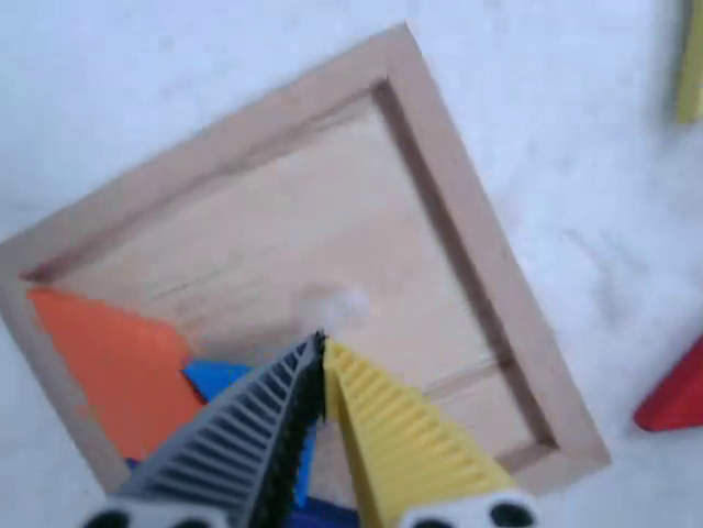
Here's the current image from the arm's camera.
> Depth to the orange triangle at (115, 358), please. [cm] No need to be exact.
15 cm.
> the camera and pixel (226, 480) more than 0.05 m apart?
Yep.
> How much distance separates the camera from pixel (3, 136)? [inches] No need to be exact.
Around 6 in.
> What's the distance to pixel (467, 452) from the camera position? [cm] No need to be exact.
Its depth is about 9 cm.
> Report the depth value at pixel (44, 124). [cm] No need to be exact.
That's 15 cm.
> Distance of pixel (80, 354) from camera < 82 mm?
Nope.
